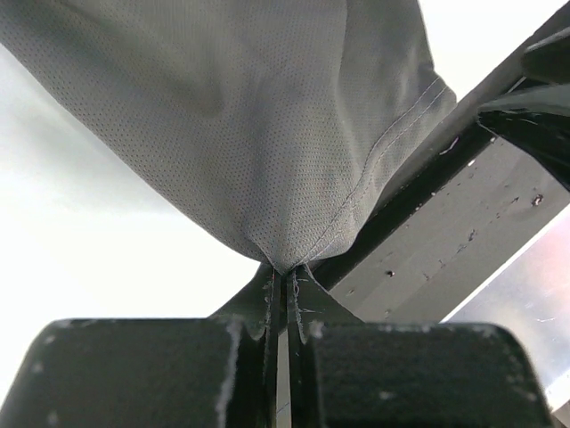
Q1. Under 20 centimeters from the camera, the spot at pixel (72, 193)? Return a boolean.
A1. True

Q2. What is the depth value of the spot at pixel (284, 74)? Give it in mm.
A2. Around 136 millimeters.

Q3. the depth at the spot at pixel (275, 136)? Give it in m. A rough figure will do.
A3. It's 0.13 meters away.

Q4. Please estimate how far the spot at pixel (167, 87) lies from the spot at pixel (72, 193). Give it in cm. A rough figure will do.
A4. I get 6 centimeters.

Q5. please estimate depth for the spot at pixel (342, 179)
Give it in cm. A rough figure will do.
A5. It's roughly 14 centimeters from the lens.

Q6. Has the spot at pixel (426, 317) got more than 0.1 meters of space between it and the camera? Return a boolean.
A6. True

